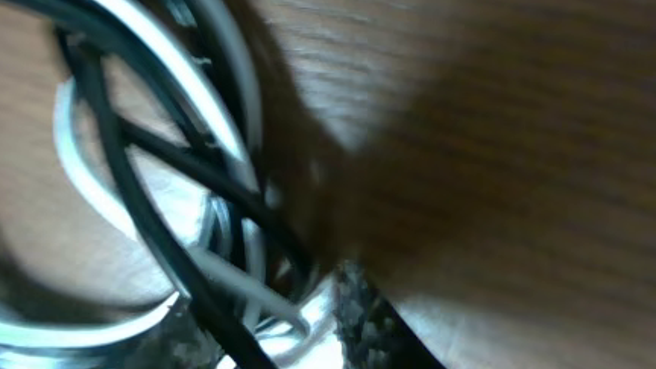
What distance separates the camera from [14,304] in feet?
0.45

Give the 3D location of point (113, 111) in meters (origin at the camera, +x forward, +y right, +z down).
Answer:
(0.089, -0.041, -0.014)

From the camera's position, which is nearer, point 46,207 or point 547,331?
point 547,331

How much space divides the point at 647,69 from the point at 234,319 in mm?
80

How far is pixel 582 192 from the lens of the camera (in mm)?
94

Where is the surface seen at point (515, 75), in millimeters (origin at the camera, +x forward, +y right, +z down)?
(90, 33, -19)

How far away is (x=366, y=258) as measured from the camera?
0.350 ft

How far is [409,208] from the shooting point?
0.333 ft

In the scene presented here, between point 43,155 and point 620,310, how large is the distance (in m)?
0.13

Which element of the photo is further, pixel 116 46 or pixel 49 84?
pixel 49 84

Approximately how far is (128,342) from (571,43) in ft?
0.37

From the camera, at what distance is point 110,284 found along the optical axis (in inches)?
4.93

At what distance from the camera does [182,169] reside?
0.304 ft

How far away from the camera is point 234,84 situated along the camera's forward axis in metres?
0.10

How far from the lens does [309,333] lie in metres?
0.11

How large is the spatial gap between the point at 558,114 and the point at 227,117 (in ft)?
0.19

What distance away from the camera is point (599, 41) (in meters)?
0.09

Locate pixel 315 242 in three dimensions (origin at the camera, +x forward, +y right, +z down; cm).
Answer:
(10.8, -0.3, 1.2)

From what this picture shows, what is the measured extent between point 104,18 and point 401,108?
60 mm

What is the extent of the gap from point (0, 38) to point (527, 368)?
0.461 feet

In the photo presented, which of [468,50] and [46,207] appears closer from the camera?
[468,50]
